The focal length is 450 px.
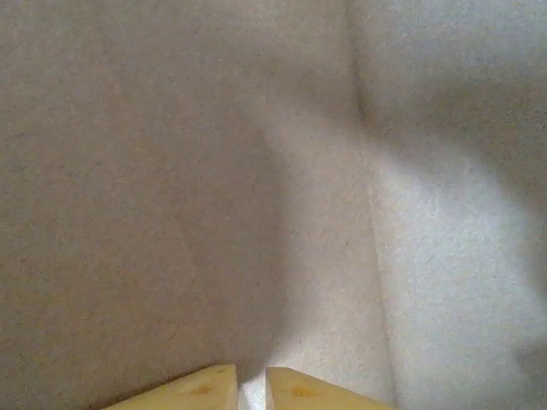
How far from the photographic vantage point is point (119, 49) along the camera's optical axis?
0.215ft

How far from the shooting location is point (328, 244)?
0.110m

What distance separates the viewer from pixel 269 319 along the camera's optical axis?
101mm

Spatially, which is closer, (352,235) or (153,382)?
(153,382)

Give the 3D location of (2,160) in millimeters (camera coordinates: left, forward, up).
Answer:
(36, 58, 6)

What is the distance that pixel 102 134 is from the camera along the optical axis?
6.6 cm

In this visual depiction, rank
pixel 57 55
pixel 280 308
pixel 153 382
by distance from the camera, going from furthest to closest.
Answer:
1. pixel 280 308
2. pixel 153 382
3. pixel 57 55

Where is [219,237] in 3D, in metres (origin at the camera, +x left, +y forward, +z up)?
(0.011, 0.087, -0.006)

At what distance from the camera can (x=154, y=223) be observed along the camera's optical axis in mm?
76

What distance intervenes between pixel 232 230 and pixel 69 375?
39 millimetres

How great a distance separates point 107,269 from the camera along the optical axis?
0.234 ft

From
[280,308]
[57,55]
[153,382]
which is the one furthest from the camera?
[280,308]

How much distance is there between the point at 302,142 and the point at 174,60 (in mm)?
35

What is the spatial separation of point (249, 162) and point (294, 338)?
0.047 m

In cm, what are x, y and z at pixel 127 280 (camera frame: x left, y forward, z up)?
(2.5, 7.4, -1.3)

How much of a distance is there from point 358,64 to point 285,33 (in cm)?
2.3

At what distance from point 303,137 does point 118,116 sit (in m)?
0.042

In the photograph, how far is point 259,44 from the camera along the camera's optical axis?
8.3 centimetres

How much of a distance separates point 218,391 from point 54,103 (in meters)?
0.053

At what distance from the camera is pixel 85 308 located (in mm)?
70

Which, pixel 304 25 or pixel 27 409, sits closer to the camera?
pixel 27 409

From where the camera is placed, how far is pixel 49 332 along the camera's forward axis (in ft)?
0.219

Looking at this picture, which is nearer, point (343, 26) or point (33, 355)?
point (33, 355)
